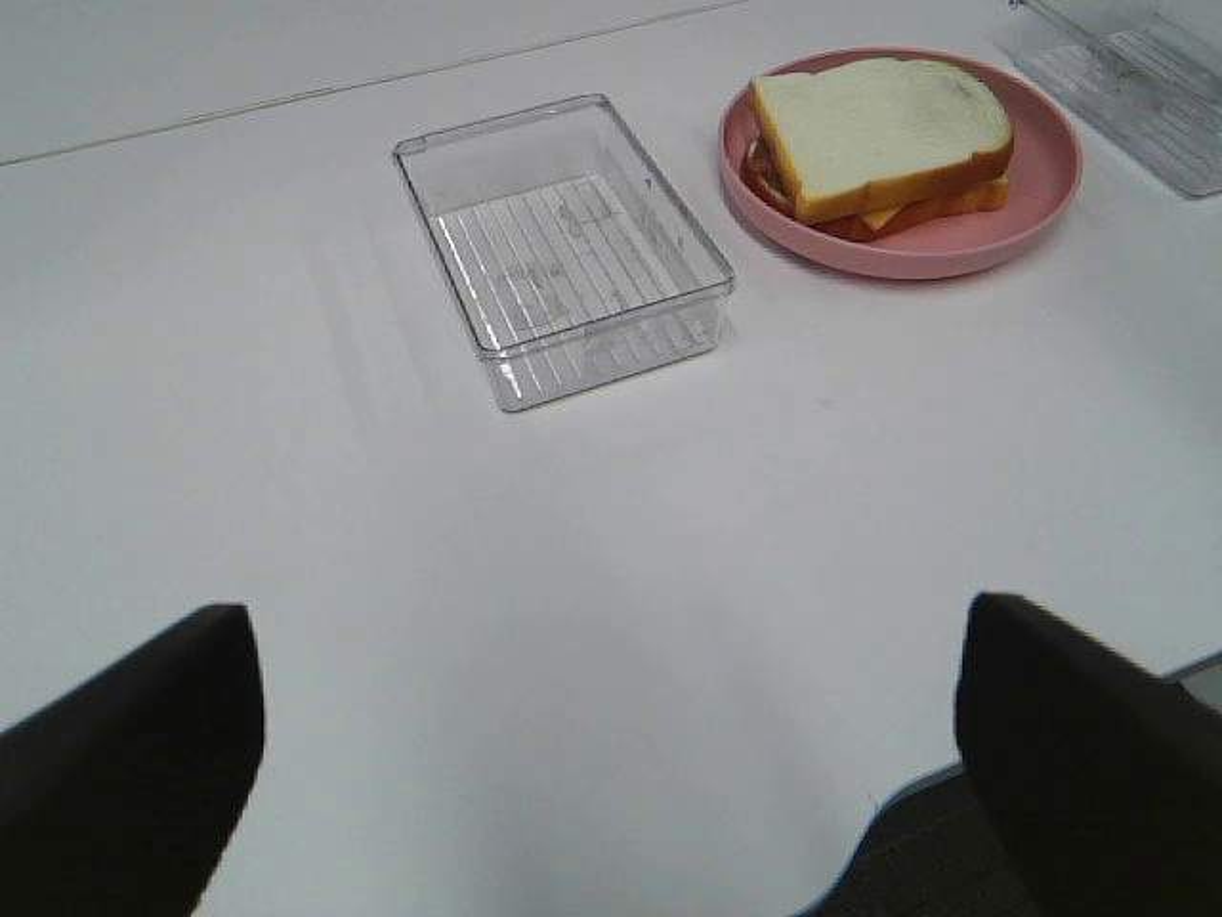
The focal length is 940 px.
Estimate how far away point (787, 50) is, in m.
0.696
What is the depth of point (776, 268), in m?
0.542
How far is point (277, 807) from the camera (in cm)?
35.3
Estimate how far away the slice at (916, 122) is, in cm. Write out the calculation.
True span ≈ 13.6 cm
Edges: (772, 153), (1000, 104)
Apparent span = √((1000 - 772)² + (153 - 104)²) = 233 px
Depth = focal length × true span / apparent span = 940 × 13.6 / 233 = 54.9 cm
